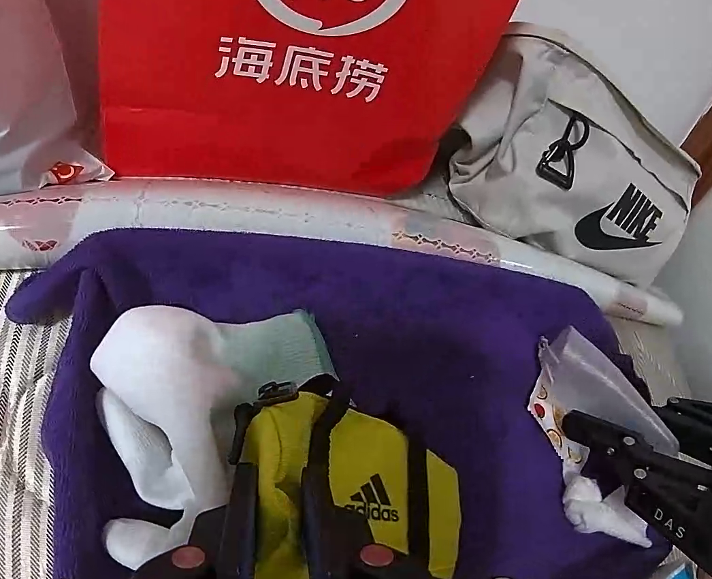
| true distance point (250, 27) to the white tissue at (604, 509) | 33 cm |
| the white tissue at (604, 509) vs the mint cuff at (174, 387) closest | the mint cuff |
| depth reading for point (114, 81) | 19 cm |
